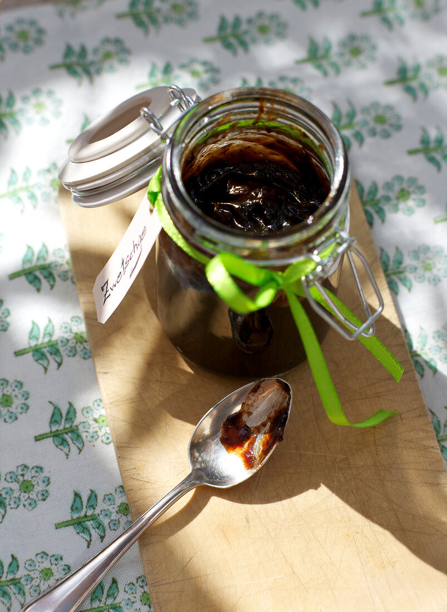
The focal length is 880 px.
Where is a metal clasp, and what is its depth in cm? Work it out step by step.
Location: (322, 272)
Opposite edges: (332, 240), (355, 338)
Size in pixels = sqrt((355 - 332)**2 + (338 - 240)**2) = 101 px
Actual size ~ 4.1 cm
Distance from the camera = focal length * actual size / size in pixels = 880 * 4.1 / 101 = 35.7 cm
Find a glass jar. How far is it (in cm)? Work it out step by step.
Location: (181, 274)
Opposite edges: (141, 92), (320, 340)
Size in pixels = sqrt((320 - 141)**2 + (340 - 92)**2) = 306 px
Actual size ~ 13.4 cm
Distance from the camera = focal length * actual size / size in pixels = 880 * 13.4 / 306 = 38.5 cm
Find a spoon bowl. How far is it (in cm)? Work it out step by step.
Location: (251, 426)
Opposite edges: (200, 477), (285, 381)
Size in pixels = sqrt((285 - 200)**2 + (477 - 381)**2) = 128 px
Actual size ~ 6.0 cm
Distance from the camera = focal length * actual size / size in pixels = 880 * 6.0 / 128 = 41.2 cm
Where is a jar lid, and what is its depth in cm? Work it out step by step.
Location: (123, 146)
Opposite edges: (72, 195), (190, 89)
Size in pixels = sqrt((190 - 72)**2 + (195 - 89)**2) = 159 px
Actual size ~ 7.1 cm
Distance from the camera = focal length * actual size / size in pixels = 880 * 7.1 / 159 = 39.3 cm
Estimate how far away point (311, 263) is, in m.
0.351
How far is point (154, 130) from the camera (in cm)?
37.4
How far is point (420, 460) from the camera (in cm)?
41.5
